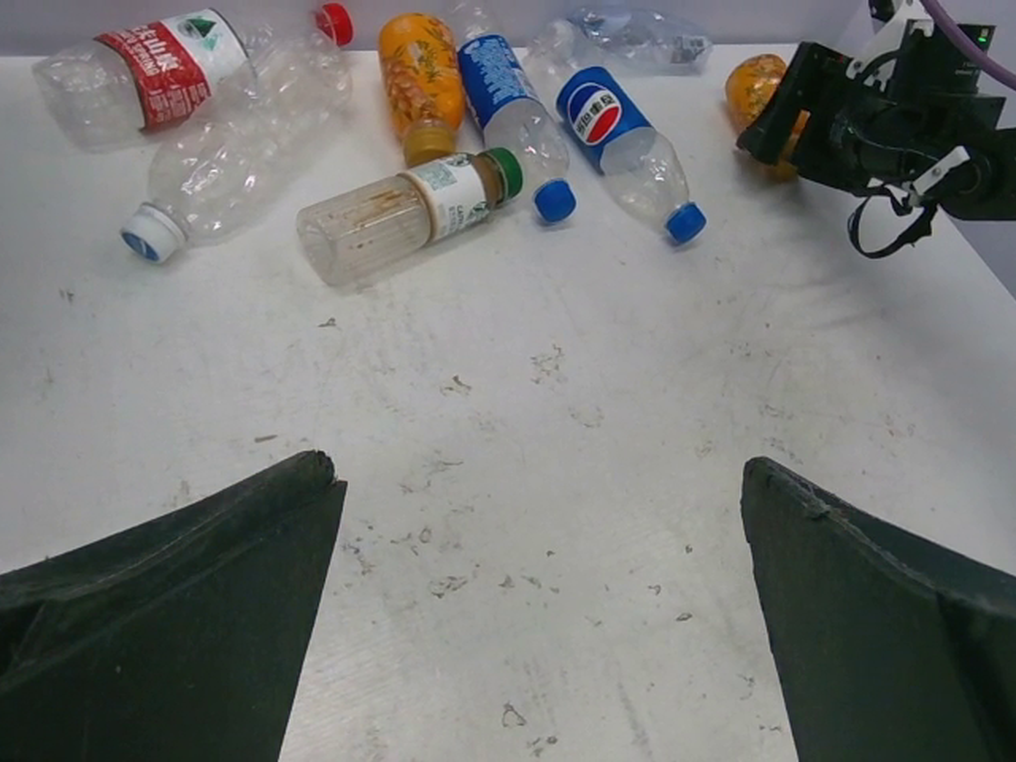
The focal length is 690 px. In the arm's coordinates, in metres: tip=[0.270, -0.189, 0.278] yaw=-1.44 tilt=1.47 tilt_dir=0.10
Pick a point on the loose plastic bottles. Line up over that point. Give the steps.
Loose plastic bottles: pixel (400, 215)
Spot straight below the gripper: (408, 685)
Error right in the picture ≈ -0.049 m
Error up in the picture ≈ 0.285 m
Picture right, in the arm's axes = (cos(yaw), sin(yaw)) = (cos(-1.44), sin(-1.44)) = (0.130, -0.991)
Picture up, in the arm's axes = (-sin(yaw), cos(yaw)) = (0.991, 0.130)
Move = error right × picture right + error up × picture up = -0.049 × (0.130, -0.991) + 0.285 × (0.991, 0.130) = (0.276, 0.086) m
New position = tip + move = (0.270, -0.189) + (0.276, 0.086) = (0.546, -0.103) m
Length of the move = √(0.276² + 0.086²) = 0.289 m
Lined up before moving (within 0.02 m)? 0.289 ≥ 0.02, so no
